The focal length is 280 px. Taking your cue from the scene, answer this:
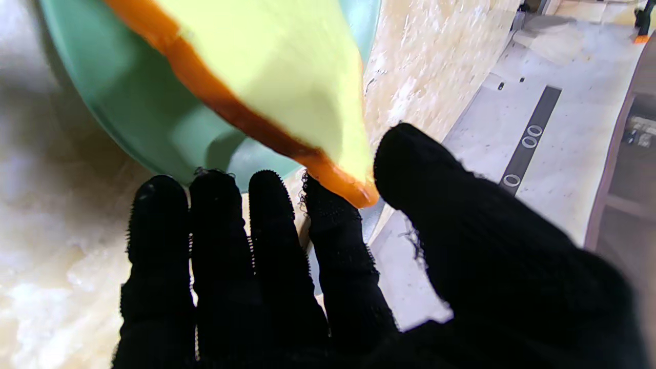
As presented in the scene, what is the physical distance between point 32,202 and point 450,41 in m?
0.465

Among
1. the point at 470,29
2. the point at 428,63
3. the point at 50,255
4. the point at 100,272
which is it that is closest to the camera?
the point at 50,255

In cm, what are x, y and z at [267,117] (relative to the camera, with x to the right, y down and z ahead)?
(-1.3, -1.7, 7.5)

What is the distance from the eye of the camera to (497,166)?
65.0cm

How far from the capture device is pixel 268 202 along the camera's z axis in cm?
10.9

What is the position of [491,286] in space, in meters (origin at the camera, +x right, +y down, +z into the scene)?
(0.031, 0.018, 0.049)

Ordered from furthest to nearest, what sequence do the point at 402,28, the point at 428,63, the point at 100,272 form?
the point at 428,63 > the point at 402,28 > the point at 100,272

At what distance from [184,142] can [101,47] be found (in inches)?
1.86

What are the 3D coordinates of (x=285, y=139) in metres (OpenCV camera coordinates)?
(-0.009, -0.013, 0.081)

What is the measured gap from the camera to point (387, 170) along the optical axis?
0.072m

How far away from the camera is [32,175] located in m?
0.100

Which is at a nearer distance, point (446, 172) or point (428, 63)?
point (446, 172)

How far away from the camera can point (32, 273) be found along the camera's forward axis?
113mm

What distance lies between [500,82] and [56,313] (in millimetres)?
952

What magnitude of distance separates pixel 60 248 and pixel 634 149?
923 millimetres

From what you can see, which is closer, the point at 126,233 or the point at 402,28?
the point at 126,233

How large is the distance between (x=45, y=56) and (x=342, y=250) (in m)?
0.120

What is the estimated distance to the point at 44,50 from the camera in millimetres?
89

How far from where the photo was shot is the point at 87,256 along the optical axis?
12.8 centimetres

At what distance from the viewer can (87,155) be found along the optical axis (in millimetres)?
112

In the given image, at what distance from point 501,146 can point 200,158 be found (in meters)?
0.741

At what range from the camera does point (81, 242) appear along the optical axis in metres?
0.124
